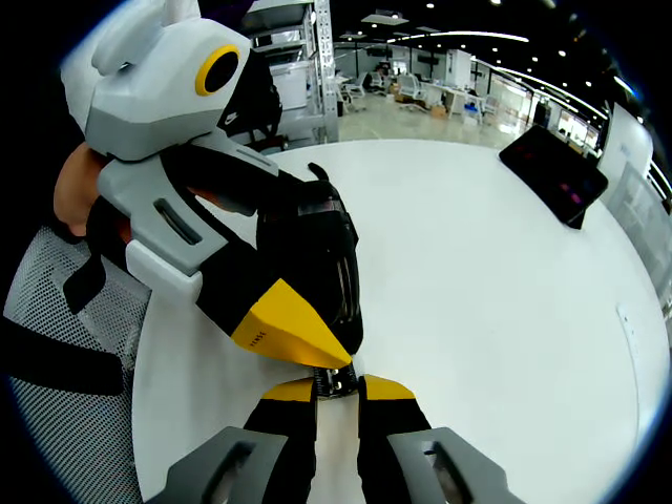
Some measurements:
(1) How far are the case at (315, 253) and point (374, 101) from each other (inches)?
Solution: 176.2 in
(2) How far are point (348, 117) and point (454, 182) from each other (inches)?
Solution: 127.4 in
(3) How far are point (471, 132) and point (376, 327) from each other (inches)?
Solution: 143.3 in
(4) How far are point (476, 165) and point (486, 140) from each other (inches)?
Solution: 128.0 in
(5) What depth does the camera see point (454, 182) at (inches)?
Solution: 9.5 in
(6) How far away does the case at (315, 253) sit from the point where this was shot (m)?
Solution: 0.105 m
